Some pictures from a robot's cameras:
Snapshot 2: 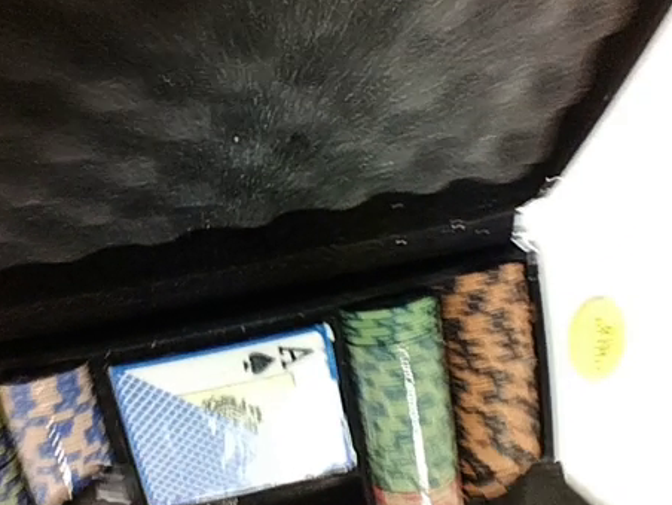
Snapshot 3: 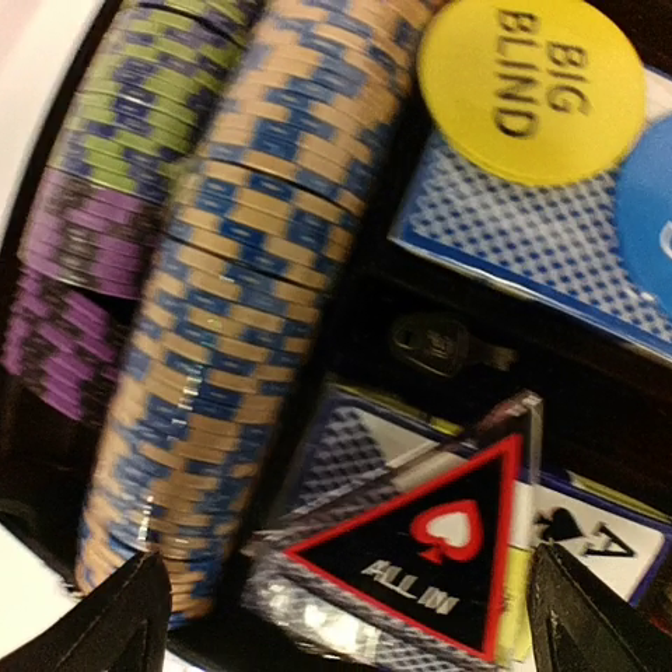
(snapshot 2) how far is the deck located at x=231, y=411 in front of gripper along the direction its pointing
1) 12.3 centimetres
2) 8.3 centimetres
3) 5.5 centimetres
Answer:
2
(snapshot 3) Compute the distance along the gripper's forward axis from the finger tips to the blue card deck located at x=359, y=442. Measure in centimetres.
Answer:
2.1 centimetres.
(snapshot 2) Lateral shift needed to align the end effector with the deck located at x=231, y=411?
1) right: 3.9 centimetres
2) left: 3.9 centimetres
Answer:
2
